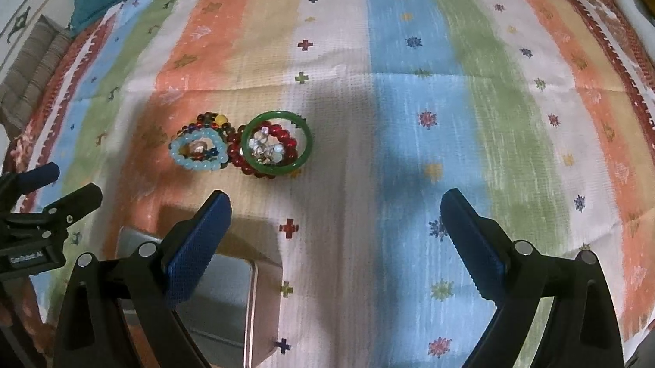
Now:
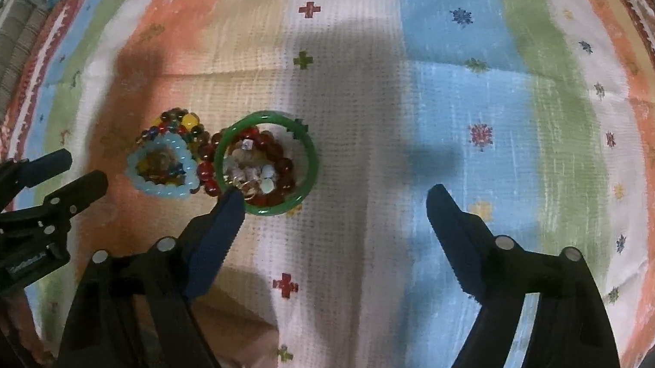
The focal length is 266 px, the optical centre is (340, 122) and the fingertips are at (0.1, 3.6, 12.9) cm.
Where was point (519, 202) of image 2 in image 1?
[464, 162]
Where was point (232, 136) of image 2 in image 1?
[252, 127]
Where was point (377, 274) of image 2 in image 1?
[356, 214]
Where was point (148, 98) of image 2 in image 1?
[186, 106]
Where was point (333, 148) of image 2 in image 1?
[323, 131]
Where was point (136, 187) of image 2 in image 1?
[178, 164]
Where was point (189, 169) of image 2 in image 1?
[221, 148]
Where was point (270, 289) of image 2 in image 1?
[277, 232]
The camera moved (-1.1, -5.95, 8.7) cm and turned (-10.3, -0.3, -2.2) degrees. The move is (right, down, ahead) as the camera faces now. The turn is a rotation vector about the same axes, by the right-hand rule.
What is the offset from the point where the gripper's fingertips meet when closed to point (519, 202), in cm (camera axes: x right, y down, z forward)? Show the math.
Match in image 1: (464, 162)
Lens distortion: too large to triangulate
Depth by eye ≈ 16.3 cm
Right of the camera ≈ 13.8 cm
Down from the camera ≈ 6.2 cm
From the fingertips = (right, down, depth) - fingertips = (13.8, 6.2, 16.3) - (0.1, 3.6, 12.9) = (13.7, 2.6, 3.4) cm
Between the fingers? no
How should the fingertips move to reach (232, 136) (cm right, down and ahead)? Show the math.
Match in image 1: (252, 127)
Lens distortion: small
With the camera's turn undone = (252, 127) rotated by (10.3, 0.3, 2.2) degrees = (253, 75)
Shift in y = 75 - 136 = -61 px
Pixels from centre = 75 - 122 = -47 px
Depth = (focal length * move down - pixels from centre * move ahead) / shift = (266 * (-5.95) - (-47) * 8.7) / (-61) = (-1582.7 - (-408.9)) / (-61) = -1173.8 / (-61) = 19.2 cm
Right of the camera ≈ -8.3 cm
Down from the camera ≈ 1.1 cm
From the fingertips = (right, down, depth) - fingertips = (-8.3, 1.1, 19.2) - (0.1, 3.6, 12.9) = (-8.4, -2.5, 6.3) cm
Between the fingers? no
